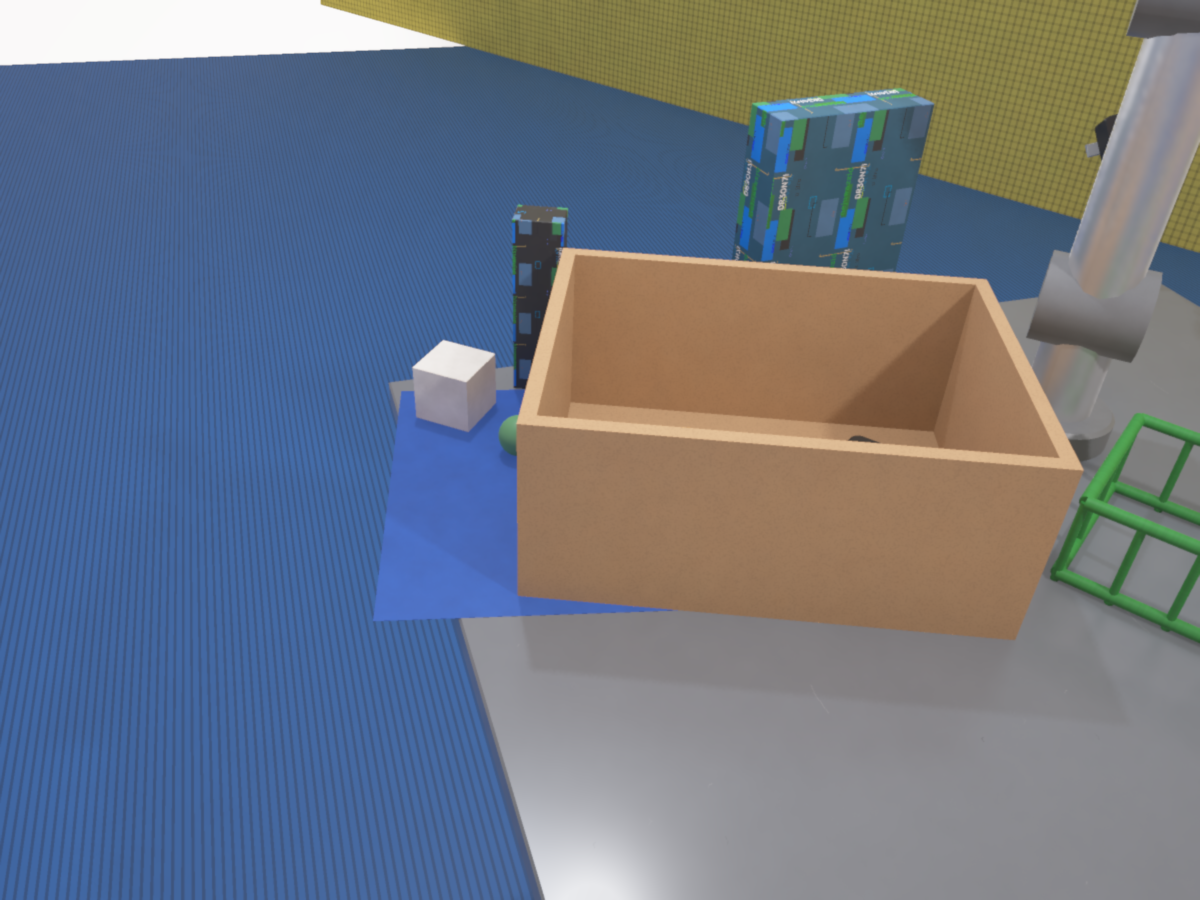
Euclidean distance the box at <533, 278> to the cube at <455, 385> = 13 cm
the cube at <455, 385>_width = 9 cm
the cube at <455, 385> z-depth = 98 cm
